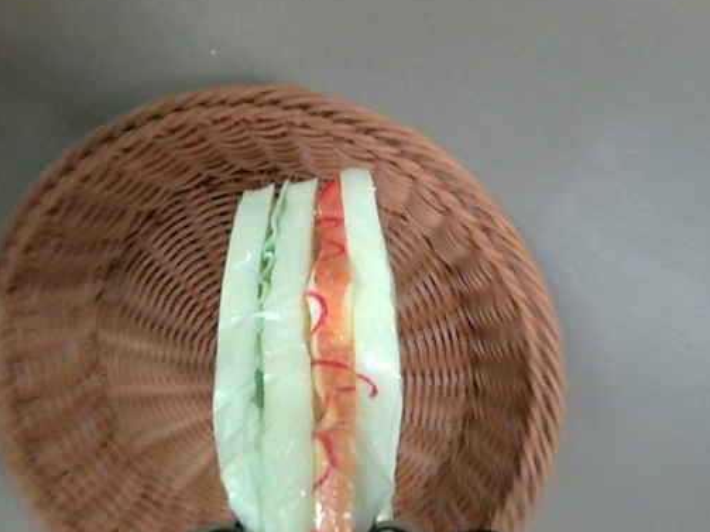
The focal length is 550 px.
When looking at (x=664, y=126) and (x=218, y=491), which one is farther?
(x=218, y=491)

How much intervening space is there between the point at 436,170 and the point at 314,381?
129 millimetres

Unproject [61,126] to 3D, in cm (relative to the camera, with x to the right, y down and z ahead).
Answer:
(-16.3, -7.7, 31.3)

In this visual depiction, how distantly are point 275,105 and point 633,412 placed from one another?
10.07 inches

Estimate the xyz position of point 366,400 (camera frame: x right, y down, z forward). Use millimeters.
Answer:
(3, 35, 143)

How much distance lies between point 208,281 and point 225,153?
2.89 inches

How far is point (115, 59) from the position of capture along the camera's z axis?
303mm

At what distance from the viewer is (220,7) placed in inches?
11.49

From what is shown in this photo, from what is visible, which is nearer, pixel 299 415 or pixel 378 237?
pixel 299 415

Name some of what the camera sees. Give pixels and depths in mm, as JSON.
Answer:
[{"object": "sandwich", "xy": [305, 385], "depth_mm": 145}]

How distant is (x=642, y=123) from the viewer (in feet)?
0.908

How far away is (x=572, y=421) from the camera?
1.015 feet

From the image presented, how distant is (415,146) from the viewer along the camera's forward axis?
0.239 metres

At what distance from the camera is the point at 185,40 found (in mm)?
297

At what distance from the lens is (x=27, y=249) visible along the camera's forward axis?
273mm

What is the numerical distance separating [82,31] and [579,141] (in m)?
0.271

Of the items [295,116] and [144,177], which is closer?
[295,116]

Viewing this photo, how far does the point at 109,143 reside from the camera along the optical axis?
0.833 ft
